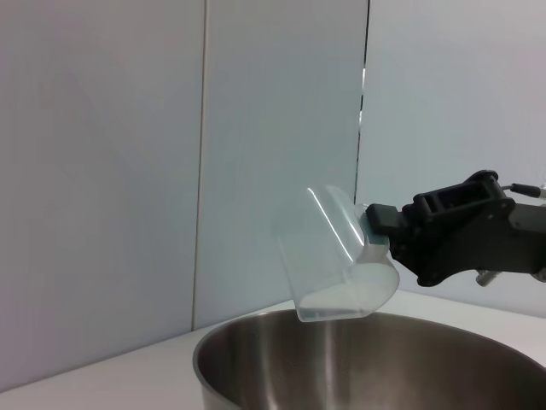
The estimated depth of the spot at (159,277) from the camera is 58.6 centimeters.
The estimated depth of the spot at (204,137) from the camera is 62.0 centimeters.
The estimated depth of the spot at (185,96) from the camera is 59.0 centimeters.
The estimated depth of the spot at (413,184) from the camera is 87.9 centimeters.
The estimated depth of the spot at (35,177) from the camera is 45.9 centimeters.
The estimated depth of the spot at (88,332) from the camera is 51.7 centimeters.
